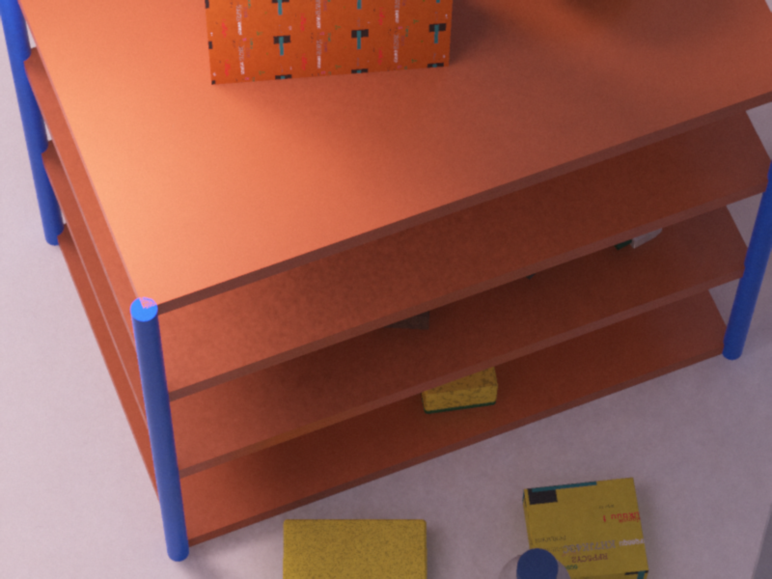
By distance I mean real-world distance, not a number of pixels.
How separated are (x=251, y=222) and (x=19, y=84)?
0.319 meters

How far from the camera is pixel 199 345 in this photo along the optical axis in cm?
206.8

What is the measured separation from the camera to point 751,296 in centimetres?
228.8

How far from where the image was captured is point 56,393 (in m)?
2.374

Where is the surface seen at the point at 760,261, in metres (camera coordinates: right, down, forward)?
(0.279, -0.021, 2.233)

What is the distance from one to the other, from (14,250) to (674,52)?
0.657 meters

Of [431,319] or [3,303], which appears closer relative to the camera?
[431,319]

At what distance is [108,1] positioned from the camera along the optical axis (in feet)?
6.648

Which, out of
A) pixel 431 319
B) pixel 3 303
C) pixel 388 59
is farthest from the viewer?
pixel 3 303

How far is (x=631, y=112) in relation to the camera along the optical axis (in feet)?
6.540

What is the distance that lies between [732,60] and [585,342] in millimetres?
424

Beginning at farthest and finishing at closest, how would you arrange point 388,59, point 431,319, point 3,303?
1. point 3,303
2. point 431,319
3. point 388,59

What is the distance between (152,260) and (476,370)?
36.9 cm

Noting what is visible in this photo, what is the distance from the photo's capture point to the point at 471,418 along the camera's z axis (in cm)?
235.0

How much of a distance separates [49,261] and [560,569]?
0.512m

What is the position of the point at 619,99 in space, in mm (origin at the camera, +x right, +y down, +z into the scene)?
(155, -126, 1997)

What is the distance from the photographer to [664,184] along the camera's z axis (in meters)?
2.128

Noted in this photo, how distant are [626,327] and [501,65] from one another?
0.434 meters

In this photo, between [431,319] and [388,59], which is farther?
[431,319]

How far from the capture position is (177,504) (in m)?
2.210

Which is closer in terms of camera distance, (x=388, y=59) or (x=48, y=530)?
(x=388, y=59)

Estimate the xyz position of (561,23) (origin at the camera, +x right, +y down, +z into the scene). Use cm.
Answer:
(11.8, -17.9, 202.3)

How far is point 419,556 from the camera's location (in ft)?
7.505
